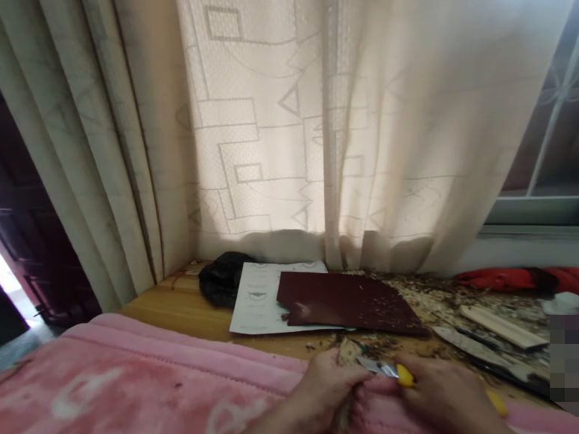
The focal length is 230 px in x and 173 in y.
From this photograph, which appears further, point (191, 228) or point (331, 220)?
point (191, 228)

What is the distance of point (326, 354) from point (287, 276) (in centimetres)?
32.1

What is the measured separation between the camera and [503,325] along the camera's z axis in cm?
43.9

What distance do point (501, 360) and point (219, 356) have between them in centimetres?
41.5

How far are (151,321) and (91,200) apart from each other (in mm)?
404

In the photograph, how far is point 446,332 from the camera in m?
0.44

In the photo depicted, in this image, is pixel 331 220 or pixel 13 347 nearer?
pixel 331 220

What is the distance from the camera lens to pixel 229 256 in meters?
0.69

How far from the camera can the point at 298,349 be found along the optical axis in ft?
1.29

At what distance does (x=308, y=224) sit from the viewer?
0.64 m

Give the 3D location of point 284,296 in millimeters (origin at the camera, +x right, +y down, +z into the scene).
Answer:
(-12, 236, 523)

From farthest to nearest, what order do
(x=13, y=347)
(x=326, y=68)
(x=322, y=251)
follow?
(x=13, y=347), (x=322, y=251), (x=326, y=68)

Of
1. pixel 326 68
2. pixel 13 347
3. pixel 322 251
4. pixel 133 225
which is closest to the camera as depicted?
pixel 326 68

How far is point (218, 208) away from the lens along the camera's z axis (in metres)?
0.60

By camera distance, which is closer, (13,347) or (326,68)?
(326,68)

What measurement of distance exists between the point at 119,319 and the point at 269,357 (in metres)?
0.33

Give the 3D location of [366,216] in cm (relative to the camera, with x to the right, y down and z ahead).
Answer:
(17.8, -0.3, 58.1)

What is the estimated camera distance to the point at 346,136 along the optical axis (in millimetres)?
471

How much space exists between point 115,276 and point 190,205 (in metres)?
0.34

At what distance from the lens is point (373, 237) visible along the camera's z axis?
61.8 centimetres

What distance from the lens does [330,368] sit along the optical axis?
27.9 cm

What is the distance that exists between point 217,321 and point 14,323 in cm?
183.0

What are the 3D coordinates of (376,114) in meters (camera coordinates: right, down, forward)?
(0.167, -0.266, 0.488)
